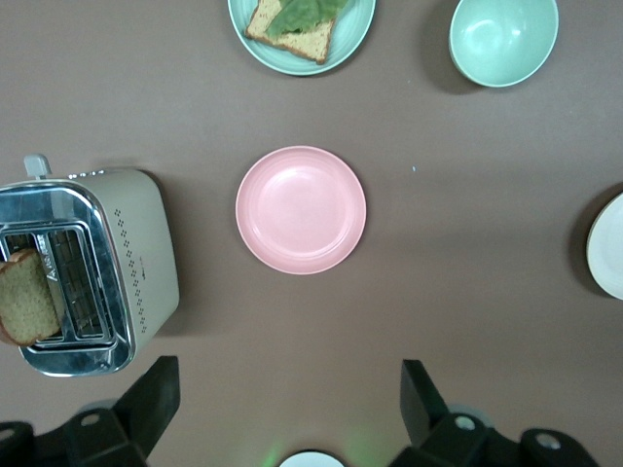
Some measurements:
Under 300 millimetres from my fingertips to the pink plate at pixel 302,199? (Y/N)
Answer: N
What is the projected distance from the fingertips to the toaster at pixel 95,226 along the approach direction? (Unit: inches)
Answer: approx. 10.8 inches
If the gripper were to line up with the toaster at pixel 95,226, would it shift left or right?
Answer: left
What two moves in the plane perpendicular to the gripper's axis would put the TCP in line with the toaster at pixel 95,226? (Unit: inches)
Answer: 9.6 inches left / 2.0 inches up
